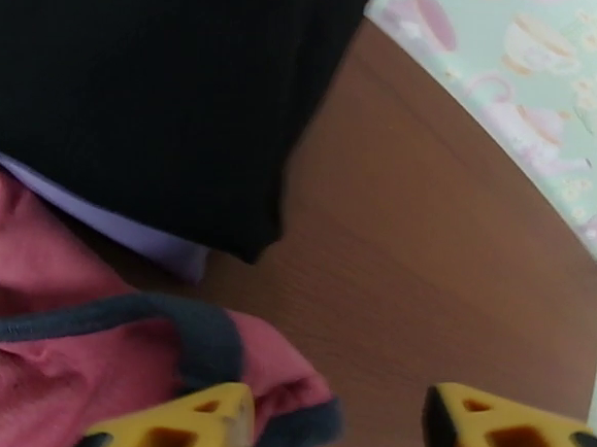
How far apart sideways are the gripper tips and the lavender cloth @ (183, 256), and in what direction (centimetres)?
left 5.8

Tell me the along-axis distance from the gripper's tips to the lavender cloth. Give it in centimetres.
5.4

